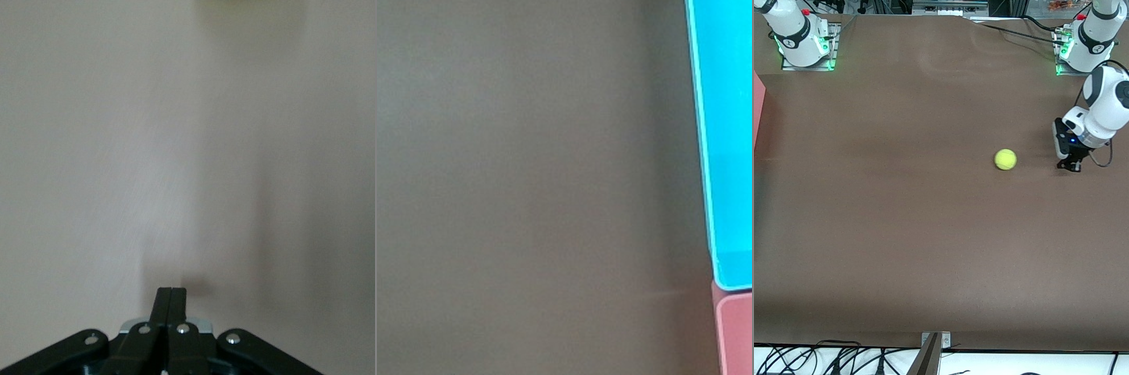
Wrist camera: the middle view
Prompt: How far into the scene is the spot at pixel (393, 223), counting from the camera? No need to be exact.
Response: I'd estimate 0.62 metres.

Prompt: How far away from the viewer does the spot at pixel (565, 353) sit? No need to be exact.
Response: Around 0.61 metres.

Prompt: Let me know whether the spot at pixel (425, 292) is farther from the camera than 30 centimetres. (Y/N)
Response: Y

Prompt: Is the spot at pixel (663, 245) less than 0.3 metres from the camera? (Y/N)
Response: N

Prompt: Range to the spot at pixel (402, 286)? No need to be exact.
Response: About 0.62 metres.

